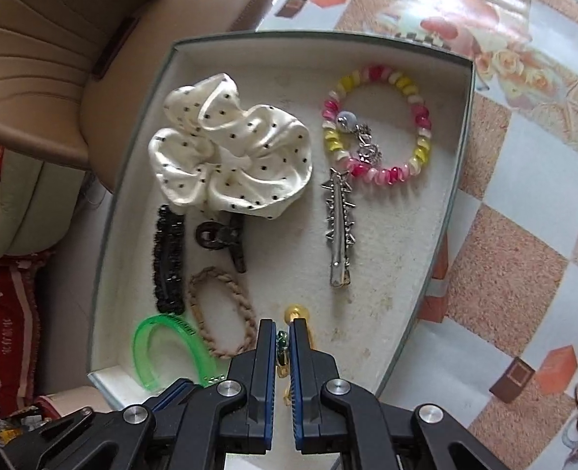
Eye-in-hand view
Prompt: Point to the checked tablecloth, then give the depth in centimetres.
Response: (533, 212), 12 centimeters

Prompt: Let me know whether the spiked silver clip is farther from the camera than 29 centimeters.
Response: No.

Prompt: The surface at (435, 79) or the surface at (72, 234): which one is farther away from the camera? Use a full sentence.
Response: Depth comparison of the surface at (435, 79) and the surface at (72, 234): the farther is the surface at (72, 234).

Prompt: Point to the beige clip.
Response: There isn't a beige clip in this view.

